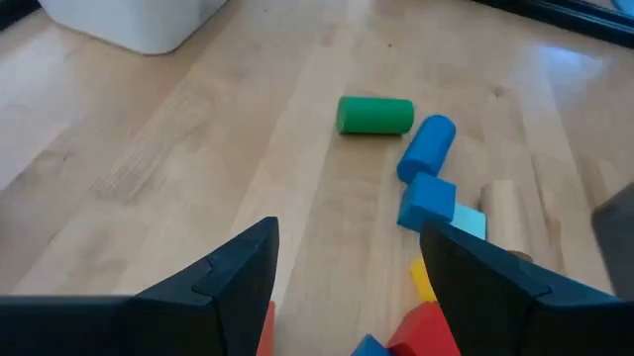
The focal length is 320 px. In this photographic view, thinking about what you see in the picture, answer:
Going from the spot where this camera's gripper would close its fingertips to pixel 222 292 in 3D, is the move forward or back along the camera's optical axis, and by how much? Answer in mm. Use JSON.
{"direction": "back", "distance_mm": 47}

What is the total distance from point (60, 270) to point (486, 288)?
214 mm

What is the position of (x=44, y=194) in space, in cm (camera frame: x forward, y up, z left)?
(20.2, -0.8, 17.5)

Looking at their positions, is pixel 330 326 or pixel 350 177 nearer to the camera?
pixel 330 326

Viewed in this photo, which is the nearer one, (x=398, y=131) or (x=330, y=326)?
(x=330, y=326)

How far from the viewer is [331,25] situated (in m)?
0.376

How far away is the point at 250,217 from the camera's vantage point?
0.716 ft

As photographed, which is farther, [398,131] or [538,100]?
[538,100]

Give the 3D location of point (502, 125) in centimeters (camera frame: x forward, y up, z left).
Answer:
(32.6, 5.7, -18.7)

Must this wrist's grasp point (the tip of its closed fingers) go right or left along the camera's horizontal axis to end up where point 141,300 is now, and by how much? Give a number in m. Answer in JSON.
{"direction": "left", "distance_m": 0.032}

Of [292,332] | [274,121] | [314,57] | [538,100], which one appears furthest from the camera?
[538,100]

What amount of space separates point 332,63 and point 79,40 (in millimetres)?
234

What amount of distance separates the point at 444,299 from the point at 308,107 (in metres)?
0.228

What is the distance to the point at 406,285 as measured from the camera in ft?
0.690

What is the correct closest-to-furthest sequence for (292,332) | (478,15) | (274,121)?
(292,332) < (274,121) < (478,15)

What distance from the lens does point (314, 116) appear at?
0.285 m

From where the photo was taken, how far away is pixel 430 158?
240mm

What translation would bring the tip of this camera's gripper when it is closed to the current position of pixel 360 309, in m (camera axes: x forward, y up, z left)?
(0.087, -0.059, -0.015)

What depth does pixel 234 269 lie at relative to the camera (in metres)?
0.070

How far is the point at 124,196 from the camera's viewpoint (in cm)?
21.1

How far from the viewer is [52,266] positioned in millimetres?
179

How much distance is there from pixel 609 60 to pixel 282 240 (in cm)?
54.0

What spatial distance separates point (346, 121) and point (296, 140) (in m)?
0.043

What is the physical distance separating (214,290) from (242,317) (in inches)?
0.65

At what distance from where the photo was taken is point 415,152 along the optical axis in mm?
244

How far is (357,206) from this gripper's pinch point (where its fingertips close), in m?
0.130

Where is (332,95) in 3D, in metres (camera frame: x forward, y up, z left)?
(0.305, 0.081, -0.012)
